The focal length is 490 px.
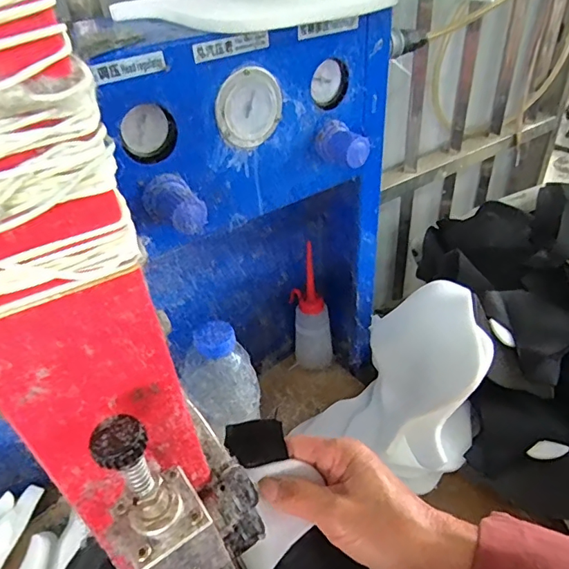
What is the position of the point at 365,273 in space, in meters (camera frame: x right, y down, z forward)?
(0.097, -0.013, 0.577)

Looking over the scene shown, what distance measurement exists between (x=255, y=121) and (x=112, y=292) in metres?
0.26

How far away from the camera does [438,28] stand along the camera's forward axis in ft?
2.25

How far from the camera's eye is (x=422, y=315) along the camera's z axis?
54.1 cm

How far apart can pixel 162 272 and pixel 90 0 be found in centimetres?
25.1

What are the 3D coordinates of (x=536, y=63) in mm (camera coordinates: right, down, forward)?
(406, -354, 779)

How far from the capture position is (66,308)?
0.523 feet

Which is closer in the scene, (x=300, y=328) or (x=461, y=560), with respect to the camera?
(x=461, y=560)

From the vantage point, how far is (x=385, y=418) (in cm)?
53.0

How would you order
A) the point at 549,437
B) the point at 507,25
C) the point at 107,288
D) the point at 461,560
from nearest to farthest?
the point at 107,288 < the point at 461,560 < the point at 549,437 < the point at 507,25

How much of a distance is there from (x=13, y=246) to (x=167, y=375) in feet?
0.26

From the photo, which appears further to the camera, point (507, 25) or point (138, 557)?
point (507, 25)

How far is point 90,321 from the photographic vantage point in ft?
0.55

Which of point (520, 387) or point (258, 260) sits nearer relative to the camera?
point (520, 387)

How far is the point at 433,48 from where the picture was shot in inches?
27.87

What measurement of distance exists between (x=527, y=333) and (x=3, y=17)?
59.4 cm

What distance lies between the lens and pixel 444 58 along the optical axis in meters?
0.71

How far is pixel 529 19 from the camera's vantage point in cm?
72.2

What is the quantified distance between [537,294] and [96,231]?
2.003 ft

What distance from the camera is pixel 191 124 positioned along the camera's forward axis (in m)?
0.36

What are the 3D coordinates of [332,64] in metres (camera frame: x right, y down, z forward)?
(0.042, -0.187, 0.422)

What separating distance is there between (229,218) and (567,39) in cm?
70.0

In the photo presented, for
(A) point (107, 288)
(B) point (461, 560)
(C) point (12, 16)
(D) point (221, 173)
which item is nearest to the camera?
(C) point (12, 16)
